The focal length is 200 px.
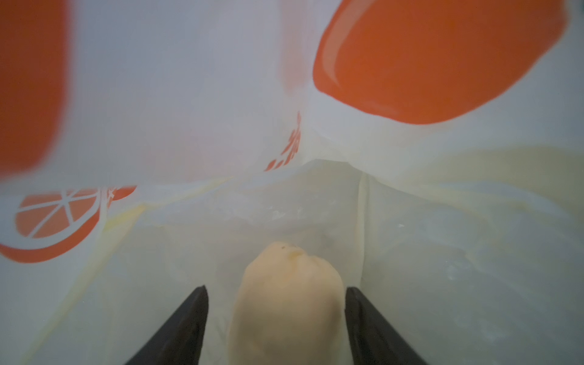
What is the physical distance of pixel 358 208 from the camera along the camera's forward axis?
0.646ft

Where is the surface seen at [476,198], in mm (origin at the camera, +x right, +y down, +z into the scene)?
(163, 12, 168)

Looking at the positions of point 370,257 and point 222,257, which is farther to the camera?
point 222,257

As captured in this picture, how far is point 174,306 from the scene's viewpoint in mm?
188

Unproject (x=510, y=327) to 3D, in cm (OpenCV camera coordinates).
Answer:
(13.0, 7.6, 11.5)

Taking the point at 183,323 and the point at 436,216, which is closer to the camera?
the point at 183,323

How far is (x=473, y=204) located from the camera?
165 millimetres

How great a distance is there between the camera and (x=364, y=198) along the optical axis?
7.98 inches

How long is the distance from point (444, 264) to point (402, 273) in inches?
1.12

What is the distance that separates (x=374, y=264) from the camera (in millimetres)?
159

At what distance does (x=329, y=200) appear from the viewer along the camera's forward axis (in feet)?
0.703

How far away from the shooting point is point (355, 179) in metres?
0.223

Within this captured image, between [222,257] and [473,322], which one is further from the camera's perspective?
[222,257]

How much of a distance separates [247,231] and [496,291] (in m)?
0.195

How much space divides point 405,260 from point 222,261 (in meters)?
0.162

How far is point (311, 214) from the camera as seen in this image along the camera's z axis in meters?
0.210

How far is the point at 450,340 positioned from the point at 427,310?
0.053 feet
